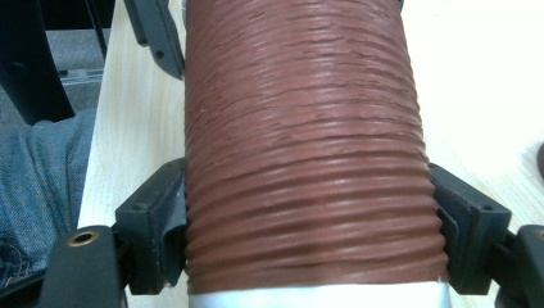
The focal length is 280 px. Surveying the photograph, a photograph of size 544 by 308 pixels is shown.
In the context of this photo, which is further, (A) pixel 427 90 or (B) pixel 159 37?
(A) pixel 427 90

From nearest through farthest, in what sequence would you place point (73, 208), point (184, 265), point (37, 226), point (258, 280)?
point (258, 280) → point (184, 265) → point (37, 226) → point (73, 208)

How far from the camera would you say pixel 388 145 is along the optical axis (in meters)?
0.06

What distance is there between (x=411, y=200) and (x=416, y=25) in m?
0.36

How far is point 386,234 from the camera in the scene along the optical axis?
0.05 m

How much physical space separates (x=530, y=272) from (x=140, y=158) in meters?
0.20

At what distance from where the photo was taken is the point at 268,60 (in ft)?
0.20

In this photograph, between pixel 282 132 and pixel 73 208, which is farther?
pixel 73 208

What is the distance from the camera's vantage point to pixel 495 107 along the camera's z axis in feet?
0.83

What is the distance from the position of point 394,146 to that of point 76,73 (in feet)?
5.14

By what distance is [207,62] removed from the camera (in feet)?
0.23

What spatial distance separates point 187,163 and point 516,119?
11.53 inches

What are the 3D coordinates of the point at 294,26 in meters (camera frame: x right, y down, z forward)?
(0.005, -0.028, 0.061)

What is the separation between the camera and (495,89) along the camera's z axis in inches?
10.58

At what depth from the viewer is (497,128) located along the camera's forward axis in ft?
0.77

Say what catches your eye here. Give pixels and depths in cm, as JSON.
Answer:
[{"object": "cup", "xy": [302, 159], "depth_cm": 5.5}]

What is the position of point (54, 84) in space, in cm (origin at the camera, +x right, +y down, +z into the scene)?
(-29.9, -9.7, 38.2)

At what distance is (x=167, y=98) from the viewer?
0.781 feet
